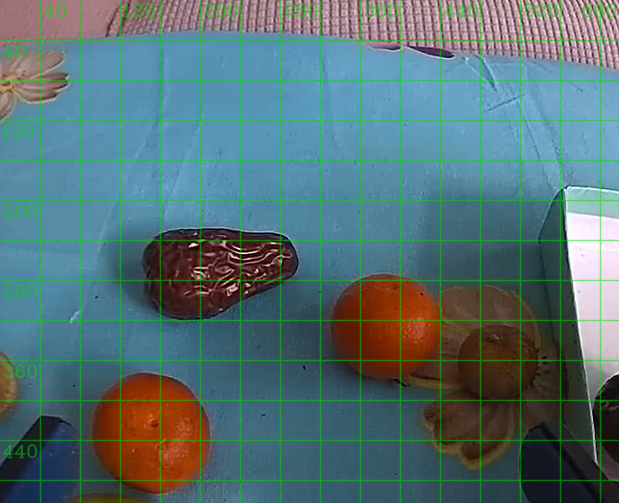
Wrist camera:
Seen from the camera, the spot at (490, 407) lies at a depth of 0.170 m.
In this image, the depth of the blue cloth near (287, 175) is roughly 0.234 m.
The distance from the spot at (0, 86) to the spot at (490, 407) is 0.320 m.
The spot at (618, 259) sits 0.201 m from the camera.
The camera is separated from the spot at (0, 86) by 0.282 m.
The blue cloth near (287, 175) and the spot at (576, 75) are 0.206 m apart.
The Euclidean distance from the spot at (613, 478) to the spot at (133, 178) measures 0.230 m.
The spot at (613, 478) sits 0.148 m from the camera.
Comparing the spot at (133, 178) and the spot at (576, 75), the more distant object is the spot at (576, 75).
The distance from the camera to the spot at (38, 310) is 0.189 m.
